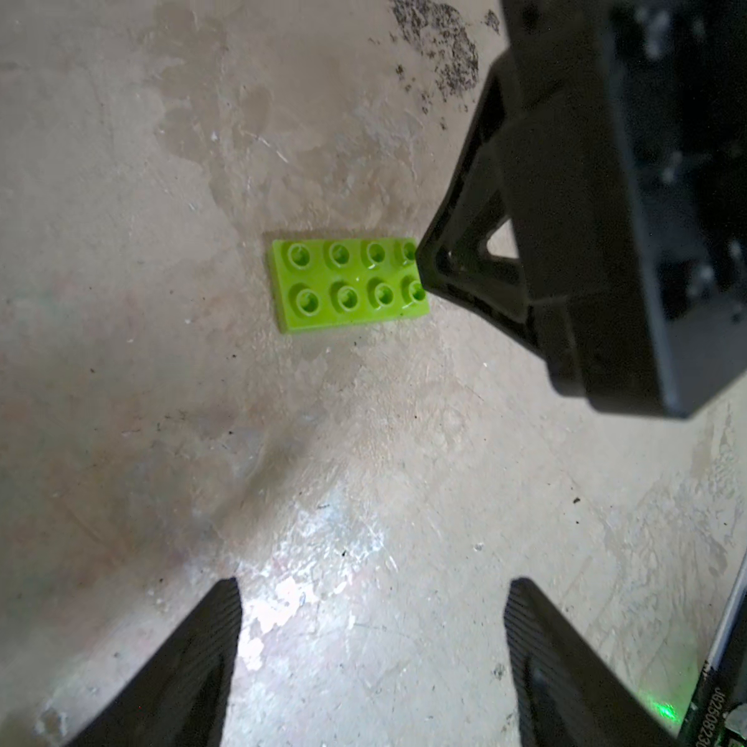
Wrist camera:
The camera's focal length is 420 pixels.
Relative to the end effector, the square lime brick at pixel [348, 281] falls on the left.
The remaining forward travel before the fingers are even with the square lime brick at pixel [348, 281] is 9.8 centimetres.
